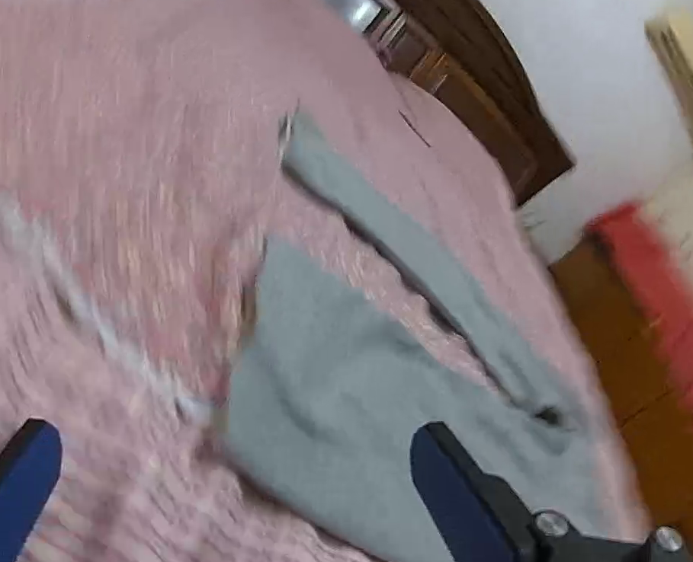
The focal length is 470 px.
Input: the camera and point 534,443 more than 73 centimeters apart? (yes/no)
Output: No.
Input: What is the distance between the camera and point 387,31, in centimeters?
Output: 184.4 centimeters.
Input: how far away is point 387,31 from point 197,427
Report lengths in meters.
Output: 2.047 meters.
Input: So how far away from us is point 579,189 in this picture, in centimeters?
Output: 246.3 centimeters.
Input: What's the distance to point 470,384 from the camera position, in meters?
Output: 0.356 meters.
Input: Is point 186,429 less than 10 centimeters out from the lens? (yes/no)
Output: No.
